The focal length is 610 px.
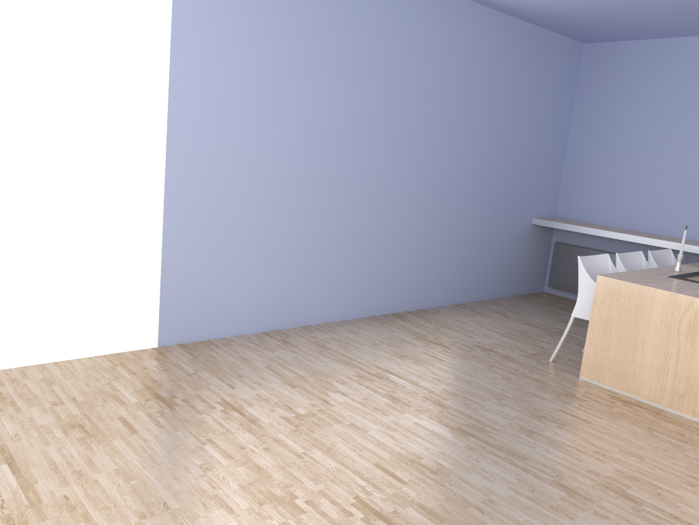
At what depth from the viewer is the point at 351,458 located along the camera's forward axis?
274 centimetres

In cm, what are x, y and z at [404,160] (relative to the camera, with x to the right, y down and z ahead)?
(45, -84, 500)

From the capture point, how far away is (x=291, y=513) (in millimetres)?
2282

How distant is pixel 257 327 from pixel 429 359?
1.25 meters

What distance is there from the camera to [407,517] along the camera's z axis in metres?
2.34

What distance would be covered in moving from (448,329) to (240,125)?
7.66ft

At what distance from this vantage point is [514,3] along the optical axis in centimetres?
510

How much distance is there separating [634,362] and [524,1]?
3042 mm

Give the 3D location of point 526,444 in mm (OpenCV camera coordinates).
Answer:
(891, 915, 3046)

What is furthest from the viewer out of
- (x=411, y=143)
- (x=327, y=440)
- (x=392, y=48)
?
(x=411, y=143)

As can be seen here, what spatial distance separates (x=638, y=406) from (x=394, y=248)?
2.23 m

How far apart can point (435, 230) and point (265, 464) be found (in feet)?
10.7

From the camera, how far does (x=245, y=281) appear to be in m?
4.23

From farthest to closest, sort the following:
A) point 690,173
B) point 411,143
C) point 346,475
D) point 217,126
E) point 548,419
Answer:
point 690,173, point 411,143, point 217,126, point 548,419, point 346,475

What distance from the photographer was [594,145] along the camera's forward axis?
250 inches

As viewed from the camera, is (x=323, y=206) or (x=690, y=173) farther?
(x=690, y=173)

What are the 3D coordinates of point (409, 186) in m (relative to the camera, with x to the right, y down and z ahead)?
(0.50, -0.64, 5.10)

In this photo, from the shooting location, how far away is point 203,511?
2.24 metres

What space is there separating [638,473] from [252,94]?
3.10m

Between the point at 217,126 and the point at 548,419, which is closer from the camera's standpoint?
the point at 548,419

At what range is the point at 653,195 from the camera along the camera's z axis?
5930mm

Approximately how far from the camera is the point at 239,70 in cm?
387

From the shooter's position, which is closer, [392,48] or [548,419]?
[548,419]
